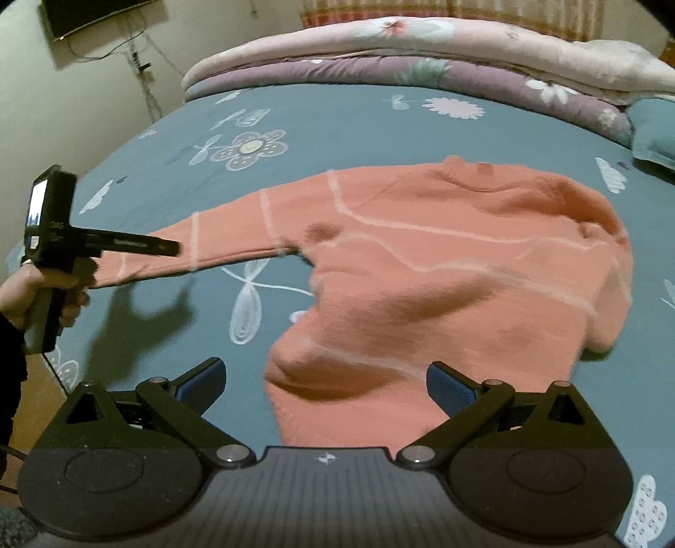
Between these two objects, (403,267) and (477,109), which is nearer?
(403,267)

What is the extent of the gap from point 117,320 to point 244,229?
220mm

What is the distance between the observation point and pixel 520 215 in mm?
347

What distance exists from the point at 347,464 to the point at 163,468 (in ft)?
0.120

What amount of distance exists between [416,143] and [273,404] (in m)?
0.489

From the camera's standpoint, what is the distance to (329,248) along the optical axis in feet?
1.138

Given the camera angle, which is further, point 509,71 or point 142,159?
point 142,159

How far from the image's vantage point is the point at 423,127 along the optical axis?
542 millimetres

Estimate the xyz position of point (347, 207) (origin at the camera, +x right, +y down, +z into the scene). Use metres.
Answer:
(0.027, -0.109, 0.405)

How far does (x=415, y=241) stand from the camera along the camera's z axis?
1.154 feet

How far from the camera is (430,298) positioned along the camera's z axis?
19.9 cm

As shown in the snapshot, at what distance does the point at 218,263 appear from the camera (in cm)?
38.4

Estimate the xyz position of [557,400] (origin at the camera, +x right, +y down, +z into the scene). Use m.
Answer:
(0.068, 0.033, 0.069)

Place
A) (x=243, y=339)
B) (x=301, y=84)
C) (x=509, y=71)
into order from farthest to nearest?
(x=301, y=84)
(x=509, y=71)
(x=243, y=339)

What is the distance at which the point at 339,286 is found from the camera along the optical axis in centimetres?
21.4

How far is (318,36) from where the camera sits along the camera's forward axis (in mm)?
741

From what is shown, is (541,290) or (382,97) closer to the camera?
(541,290)

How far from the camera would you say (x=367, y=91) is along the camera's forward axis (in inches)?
28.69

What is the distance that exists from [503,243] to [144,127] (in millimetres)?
1918

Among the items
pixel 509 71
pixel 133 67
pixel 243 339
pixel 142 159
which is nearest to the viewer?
pixel 243 339

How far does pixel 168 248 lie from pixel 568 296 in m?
0.357

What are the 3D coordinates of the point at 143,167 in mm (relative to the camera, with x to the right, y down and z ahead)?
(-483, -321, 675)

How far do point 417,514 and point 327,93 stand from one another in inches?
36.35
